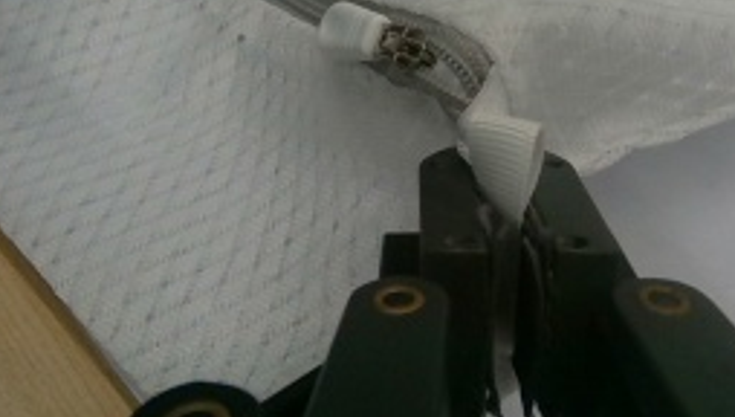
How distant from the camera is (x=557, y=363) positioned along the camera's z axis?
75 millimetres

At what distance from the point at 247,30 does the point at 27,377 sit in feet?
0.30

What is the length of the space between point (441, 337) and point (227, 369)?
6.5 cm

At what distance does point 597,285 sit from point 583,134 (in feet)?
0.23

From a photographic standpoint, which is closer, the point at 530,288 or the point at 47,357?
the point at 530,288

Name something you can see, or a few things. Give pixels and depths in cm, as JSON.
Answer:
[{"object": "zipper slider", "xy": [383, 39], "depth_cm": 11.2}]

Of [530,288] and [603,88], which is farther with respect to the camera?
[603,88]

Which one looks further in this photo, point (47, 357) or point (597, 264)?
point (47, 357)

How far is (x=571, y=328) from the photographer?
7.4 cm

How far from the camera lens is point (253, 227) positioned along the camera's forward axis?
13.8cm

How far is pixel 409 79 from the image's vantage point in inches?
4.58

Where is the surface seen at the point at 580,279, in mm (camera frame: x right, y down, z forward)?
(25, 8, 73)

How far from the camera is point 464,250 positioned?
7.6 centimetres

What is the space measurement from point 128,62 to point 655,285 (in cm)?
13.9

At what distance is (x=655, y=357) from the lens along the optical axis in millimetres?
59

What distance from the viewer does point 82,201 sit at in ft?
0.46

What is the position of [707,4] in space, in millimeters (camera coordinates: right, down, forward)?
(77, -46, 131)

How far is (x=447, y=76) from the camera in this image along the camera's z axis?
0.355 feet
